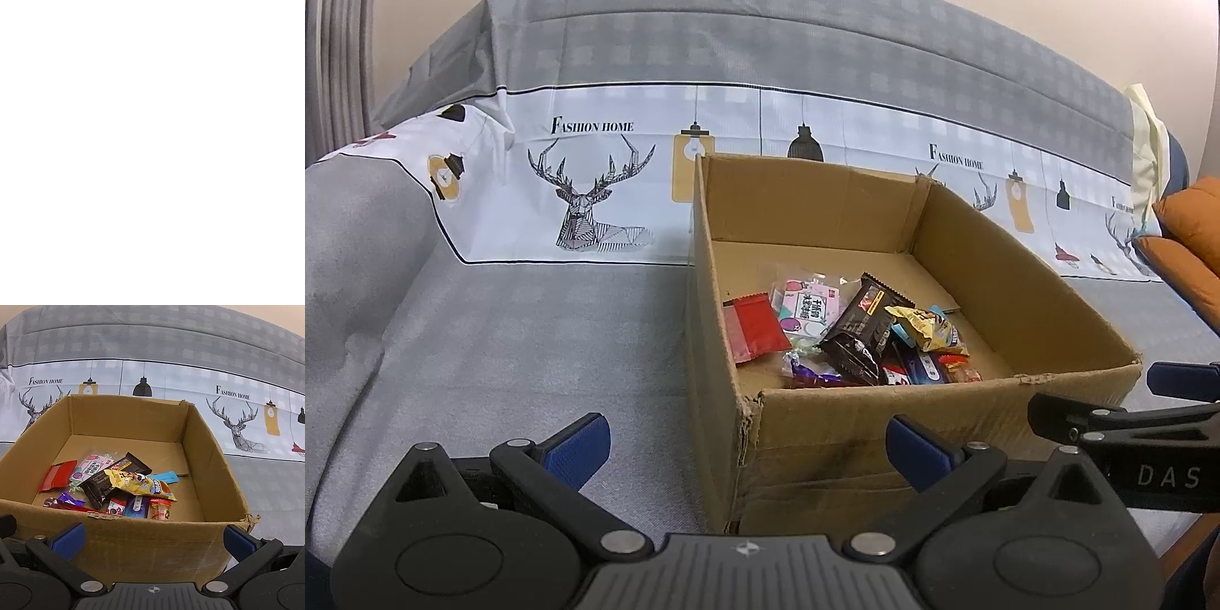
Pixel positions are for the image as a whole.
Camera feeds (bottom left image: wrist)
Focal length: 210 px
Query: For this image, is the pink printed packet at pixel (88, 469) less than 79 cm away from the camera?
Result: yes
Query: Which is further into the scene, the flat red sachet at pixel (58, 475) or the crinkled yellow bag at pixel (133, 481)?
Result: the flat red sachet
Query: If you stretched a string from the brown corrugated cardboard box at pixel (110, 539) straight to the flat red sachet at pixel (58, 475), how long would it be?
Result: 21.5 cm
